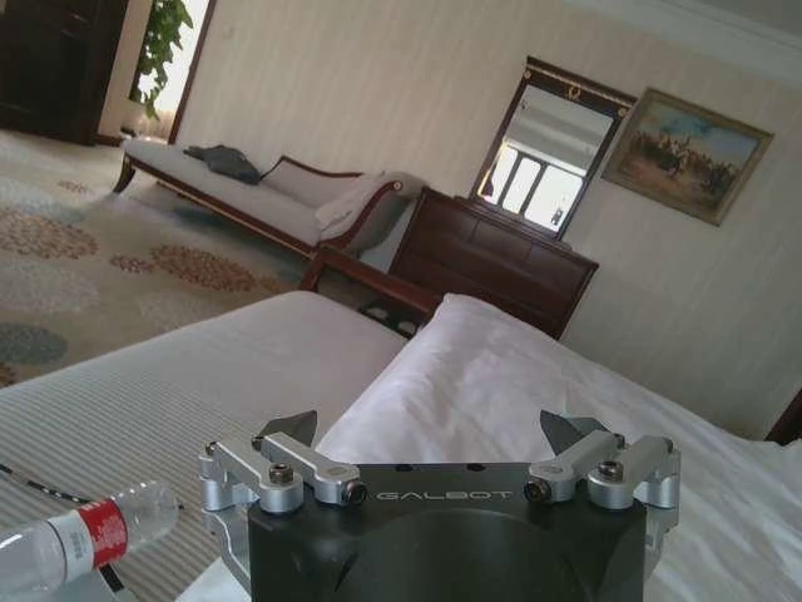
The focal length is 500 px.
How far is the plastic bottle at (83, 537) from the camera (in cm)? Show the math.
True span ≈ 6.3 cm
Edges: (72, 509), (97, 571)
Span in the image = √((97 - 72)² + (571 - 509)²) = 67 px
Distance = focal length × true span / span in the image = 500 × 6.3 / 67 = 47.0 cm
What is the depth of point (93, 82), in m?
3.888
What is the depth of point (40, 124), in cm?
370.8
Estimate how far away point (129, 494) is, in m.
0.524
